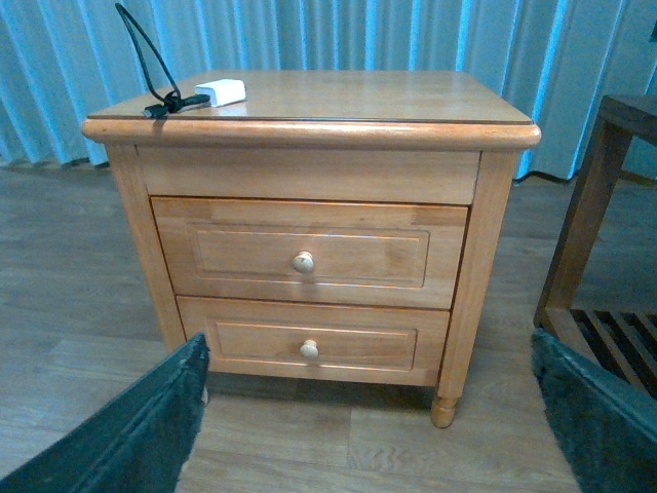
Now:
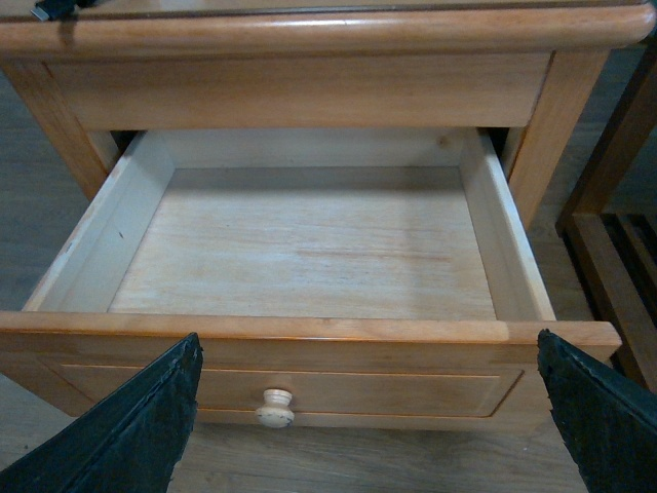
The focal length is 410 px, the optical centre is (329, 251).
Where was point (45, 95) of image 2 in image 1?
[130, 167]
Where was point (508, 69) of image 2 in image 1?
[452, 162]
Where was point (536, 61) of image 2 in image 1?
[470, 157]
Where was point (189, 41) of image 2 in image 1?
[237, 134]
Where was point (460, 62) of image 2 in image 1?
[418, 156]
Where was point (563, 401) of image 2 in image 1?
on the gripper
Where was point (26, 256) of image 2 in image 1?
[51, 323]
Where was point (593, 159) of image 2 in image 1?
[555, 259]
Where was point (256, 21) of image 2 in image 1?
[282, 124]
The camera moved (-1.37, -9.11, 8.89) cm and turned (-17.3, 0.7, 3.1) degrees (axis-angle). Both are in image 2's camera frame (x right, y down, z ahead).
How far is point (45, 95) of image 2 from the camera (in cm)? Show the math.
Match in image 1: (130, 167)
Lens distortion: small
With the camera's turn undone = (130, 167) rotated by (17.3, -0.7, -3.1) degrees = (92, 37)
Parallax in y = 37 − 95 = -58 px
Pixels from centre = 37 − 251 = -214 px
Depth = (focal length × move down − pixels from centre × move ahead) ÷ parallax = (410 × (-9.11) − (-214) × 8.89) ÷ (-58) = (-3735.1 − (-1902.46)) ÷ (-58) = -1832.64 ÷ (-58) = 31.6 cm
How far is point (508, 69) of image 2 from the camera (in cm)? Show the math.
Match in image 1: (452, 162)
Lens distortion: small
With the camera's turn undone = (452, 162) rotated by (17.3, -0.7, -3.1) degrees = (452, 12)
Parallax in y = 12 − 69 = -57 px
Pixels from centre = 12 − 251 = -239 px
Depth = (focal length × move down − pixels from centre × move ahead) ÷ parallax = (410 × (-9.11) − (-239) × 8.89) ÷ (-57) = (-3735.1 − (-2124.71)) ÷ (-57) = -1610.39 ÷ (-57) = 28.3 cm
